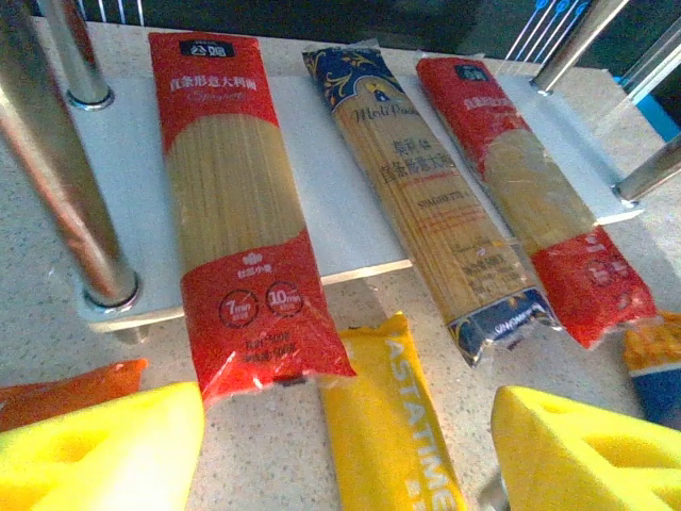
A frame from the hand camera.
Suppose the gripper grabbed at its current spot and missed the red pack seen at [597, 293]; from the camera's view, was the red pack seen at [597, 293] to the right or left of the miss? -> right
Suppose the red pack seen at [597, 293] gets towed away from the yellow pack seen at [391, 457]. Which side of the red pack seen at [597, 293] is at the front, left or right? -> right
